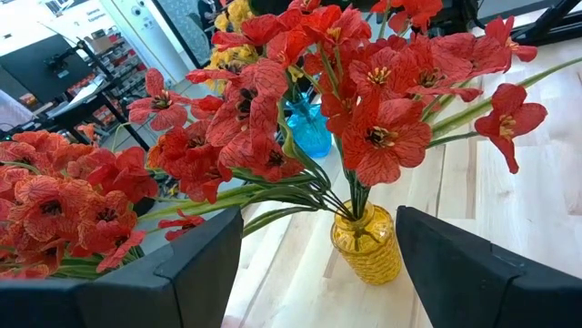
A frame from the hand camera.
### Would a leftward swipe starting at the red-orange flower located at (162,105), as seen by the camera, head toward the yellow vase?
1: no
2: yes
1: no

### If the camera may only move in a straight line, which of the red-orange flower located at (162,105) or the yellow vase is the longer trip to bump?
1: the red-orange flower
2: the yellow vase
2: the yellow vase

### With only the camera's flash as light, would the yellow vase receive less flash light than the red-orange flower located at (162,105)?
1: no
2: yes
2: yes

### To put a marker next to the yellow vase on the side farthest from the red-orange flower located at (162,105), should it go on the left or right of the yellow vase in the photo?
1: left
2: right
2: right

